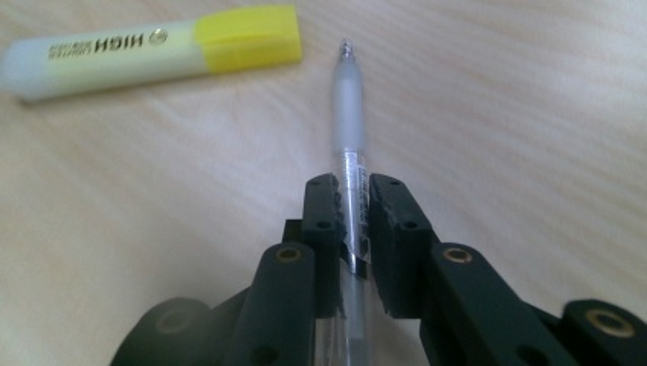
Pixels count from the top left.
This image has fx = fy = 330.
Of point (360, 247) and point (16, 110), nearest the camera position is point (360, 247).
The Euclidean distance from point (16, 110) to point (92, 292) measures 9 centimetres.
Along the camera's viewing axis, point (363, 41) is 15 centimetres out.
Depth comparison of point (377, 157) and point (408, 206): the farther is point (377, 157).
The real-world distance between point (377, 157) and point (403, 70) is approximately 5 centimetres.
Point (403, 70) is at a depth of 14 centimetres.
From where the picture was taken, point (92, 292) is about 11 centimetres away.
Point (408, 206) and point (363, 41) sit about 9 centimetres from each other.
